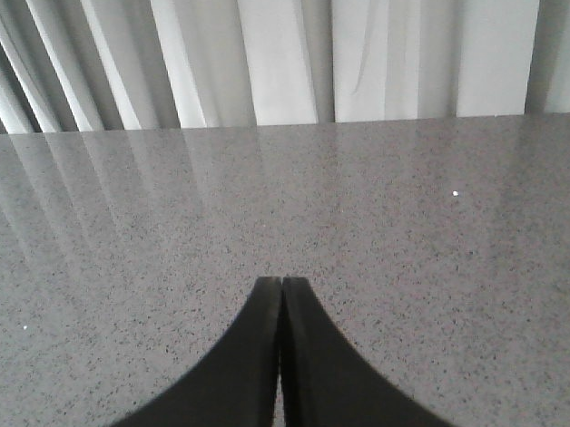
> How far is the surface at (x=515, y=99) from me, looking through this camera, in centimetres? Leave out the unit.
65.9
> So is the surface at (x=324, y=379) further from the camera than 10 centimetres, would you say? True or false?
False
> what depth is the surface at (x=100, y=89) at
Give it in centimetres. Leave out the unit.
77.0
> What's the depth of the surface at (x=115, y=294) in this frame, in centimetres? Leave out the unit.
44.9
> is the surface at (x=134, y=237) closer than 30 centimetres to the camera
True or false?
False
